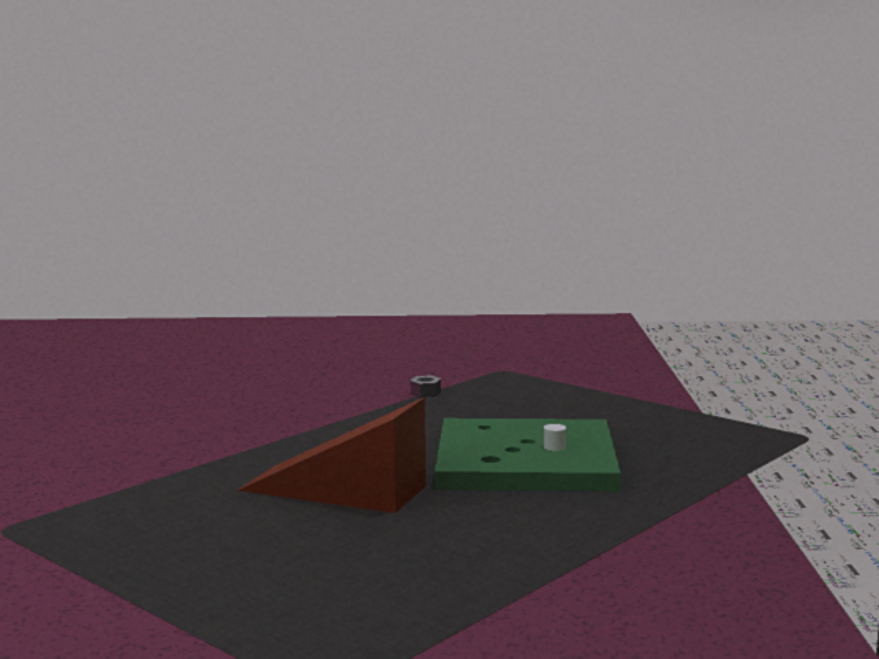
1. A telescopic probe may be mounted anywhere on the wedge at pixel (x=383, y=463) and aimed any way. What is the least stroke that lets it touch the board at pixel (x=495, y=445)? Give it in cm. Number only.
0.7
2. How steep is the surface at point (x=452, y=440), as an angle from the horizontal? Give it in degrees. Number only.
0
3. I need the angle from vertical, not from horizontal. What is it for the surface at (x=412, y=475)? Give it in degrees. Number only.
0
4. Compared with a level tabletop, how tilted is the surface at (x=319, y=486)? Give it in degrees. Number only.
90
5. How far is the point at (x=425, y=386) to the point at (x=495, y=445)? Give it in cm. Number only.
19.5
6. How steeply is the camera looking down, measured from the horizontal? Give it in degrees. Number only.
13
